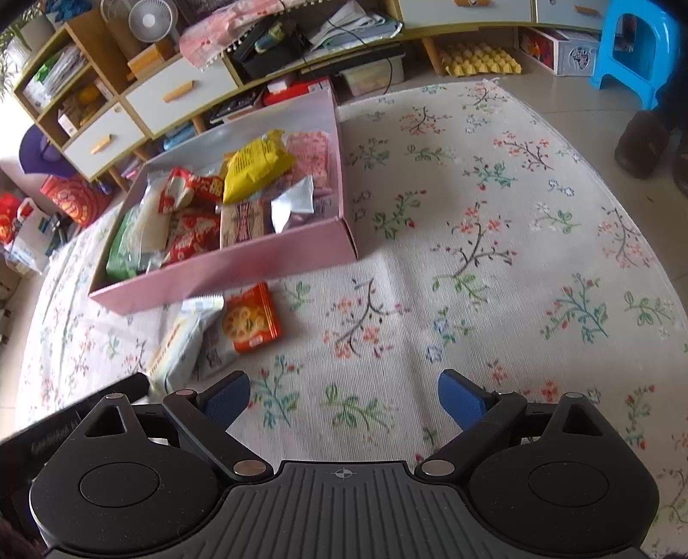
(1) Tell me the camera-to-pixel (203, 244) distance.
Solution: 9.1 in.
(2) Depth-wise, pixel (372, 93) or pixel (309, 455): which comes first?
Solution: Pixel (309, 455).
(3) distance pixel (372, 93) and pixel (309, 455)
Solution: 42.0 in.
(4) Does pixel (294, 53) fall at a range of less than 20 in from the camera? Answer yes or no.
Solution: No.
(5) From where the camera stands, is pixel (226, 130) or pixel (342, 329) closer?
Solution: Pixel (342, 329).
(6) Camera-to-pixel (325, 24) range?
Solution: 27.7 in.
